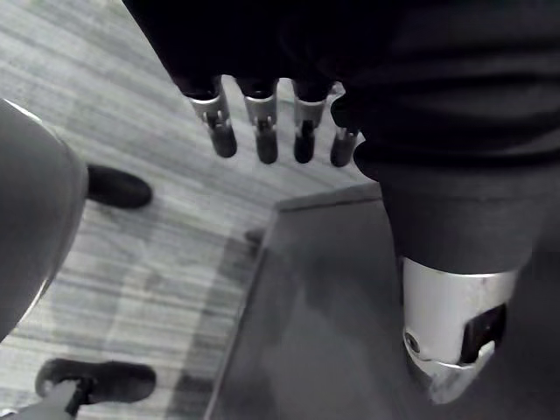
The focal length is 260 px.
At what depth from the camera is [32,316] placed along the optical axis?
0.47 m

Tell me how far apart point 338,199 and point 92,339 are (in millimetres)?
548

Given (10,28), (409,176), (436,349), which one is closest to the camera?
(409,176)

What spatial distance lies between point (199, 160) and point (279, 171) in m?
0.20

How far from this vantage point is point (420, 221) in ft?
0.22

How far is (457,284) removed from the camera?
0.07m

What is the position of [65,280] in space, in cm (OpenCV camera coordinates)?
(-41.0, 11.2, 48.8)

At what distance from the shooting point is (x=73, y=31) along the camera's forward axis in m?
0.50

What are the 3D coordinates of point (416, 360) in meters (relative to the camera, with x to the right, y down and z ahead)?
(0.049, 0.054, 0.102)

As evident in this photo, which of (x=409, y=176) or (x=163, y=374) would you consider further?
(x=163, y=374)

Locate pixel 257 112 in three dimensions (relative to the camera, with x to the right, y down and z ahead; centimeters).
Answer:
(-1.7, -5.8, 14.4)

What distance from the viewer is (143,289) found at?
0.55 m

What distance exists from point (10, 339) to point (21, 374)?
0.213 feet

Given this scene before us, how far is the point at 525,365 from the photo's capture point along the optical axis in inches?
3.71

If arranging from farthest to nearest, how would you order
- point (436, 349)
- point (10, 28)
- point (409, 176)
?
point (10, 28), point (436, 349), point (409, 176)

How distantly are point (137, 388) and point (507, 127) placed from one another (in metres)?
0.67

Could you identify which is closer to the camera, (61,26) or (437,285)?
(437,285)

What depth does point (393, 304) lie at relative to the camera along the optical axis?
155 mm

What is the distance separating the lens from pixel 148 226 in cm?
55.1

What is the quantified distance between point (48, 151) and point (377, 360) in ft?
0.80

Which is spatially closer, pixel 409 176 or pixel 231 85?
pixel 409 176

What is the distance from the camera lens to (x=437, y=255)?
69 mm

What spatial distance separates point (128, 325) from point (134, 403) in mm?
157
